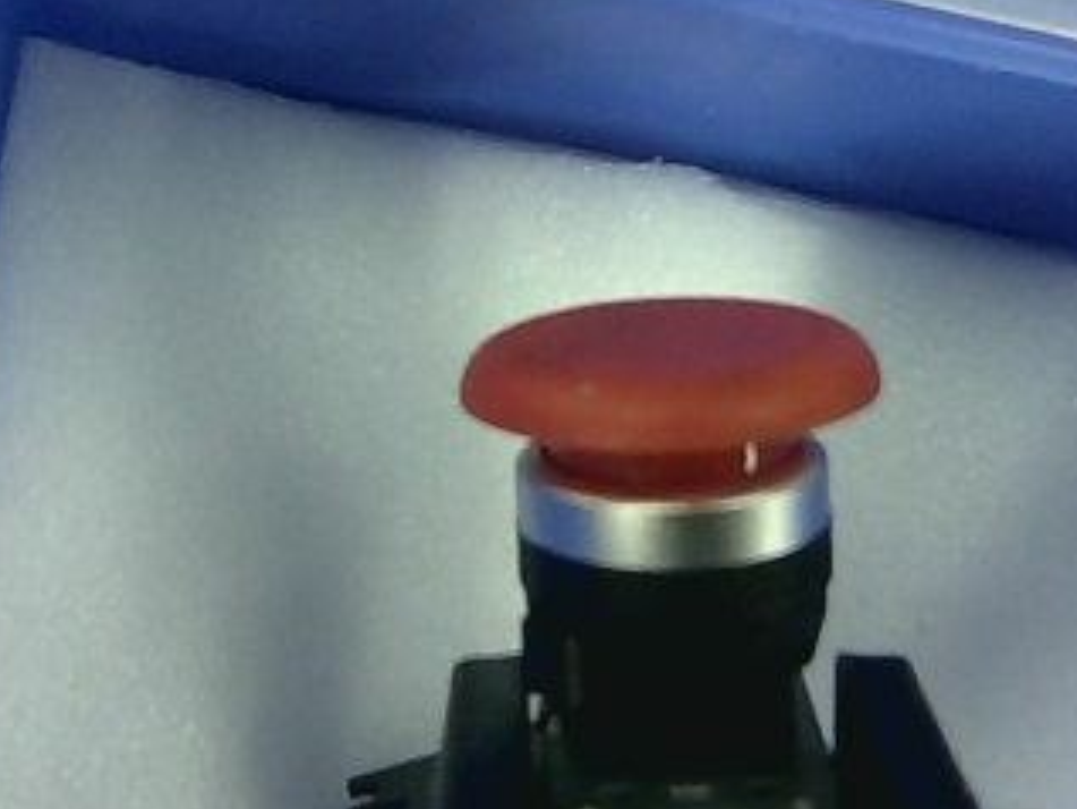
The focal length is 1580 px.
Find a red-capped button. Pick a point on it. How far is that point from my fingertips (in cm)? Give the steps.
Where the fingertips would meet: at (681, 756), depth ≈ 16.0 cm
Red-capped button: at (660, 389), depth ≈ 13.7 cm
Ahead = object depth − fingertip depth = 13.7 − 16.0 = -2.3 cm
Right of the fingertips ≈ -0.4 cm
Down from the fingertips ≈ -4.0 cm
Straight-line distance = √(ahead² + right² + down²) = √((-2.3)² + (-0.4)² + (-4.0)²) = 4.6 cm
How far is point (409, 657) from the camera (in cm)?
20.3
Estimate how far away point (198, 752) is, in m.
0.200
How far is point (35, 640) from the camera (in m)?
0.196
